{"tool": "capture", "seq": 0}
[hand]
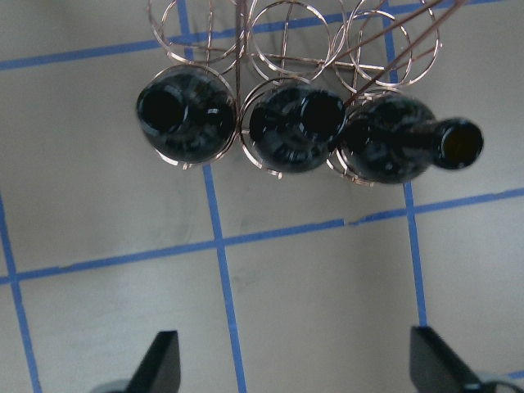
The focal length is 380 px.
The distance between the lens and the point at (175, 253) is 45.3 cm.
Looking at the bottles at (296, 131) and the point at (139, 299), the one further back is the point at (139, 299).
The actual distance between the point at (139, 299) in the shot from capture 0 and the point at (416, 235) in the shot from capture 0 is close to 34.7 cm.
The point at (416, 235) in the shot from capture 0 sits 47.1 cm from the camera.
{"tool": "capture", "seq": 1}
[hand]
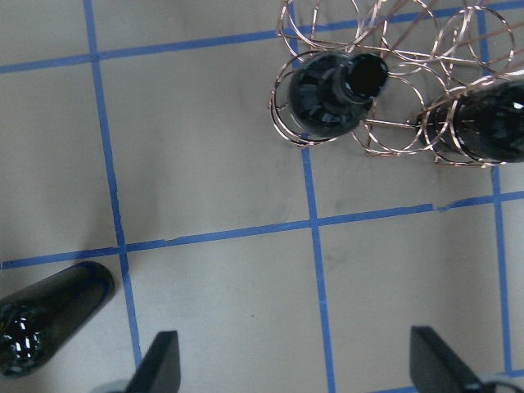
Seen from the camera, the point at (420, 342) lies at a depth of 13.5 cm.
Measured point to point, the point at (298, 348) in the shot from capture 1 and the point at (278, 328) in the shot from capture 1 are 3.9 cm apart.
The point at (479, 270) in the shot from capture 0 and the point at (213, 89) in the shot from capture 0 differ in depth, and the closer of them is the point at (213, 89) in the shot from capture 0.
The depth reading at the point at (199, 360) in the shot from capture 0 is 46.5 cm.
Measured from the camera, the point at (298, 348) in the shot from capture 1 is 49.1 cm away.
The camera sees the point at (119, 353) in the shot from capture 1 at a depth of 48.5 cm.
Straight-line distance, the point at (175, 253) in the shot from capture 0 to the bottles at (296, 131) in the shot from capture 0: 28.0 cm.
